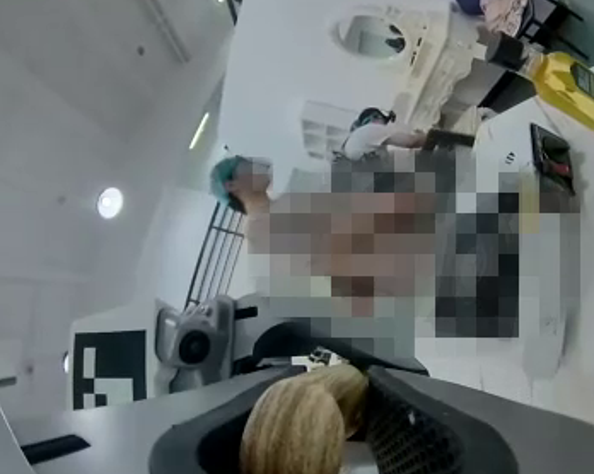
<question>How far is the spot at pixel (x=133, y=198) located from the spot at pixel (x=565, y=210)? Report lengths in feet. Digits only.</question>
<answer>18.0</answer>
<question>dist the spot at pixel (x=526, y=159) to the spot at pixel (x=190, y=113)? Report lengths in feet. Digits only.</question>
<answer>18.6</answer>
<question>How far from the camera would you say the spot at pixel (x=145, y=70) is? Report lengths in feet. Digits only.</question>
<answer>13.5</answer>
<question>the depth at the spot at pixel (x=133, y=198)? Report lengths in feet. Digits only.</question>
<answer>14.7</answer>
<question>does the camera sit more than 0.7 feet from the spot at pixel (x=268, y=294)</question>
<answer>No</answer>
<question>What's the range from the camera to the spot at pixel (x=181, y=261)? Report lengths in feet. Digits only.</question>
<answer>15.7</answer>
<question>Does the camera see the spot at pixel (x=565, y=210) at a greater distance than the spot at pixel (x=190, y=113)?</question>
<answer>No</answer>
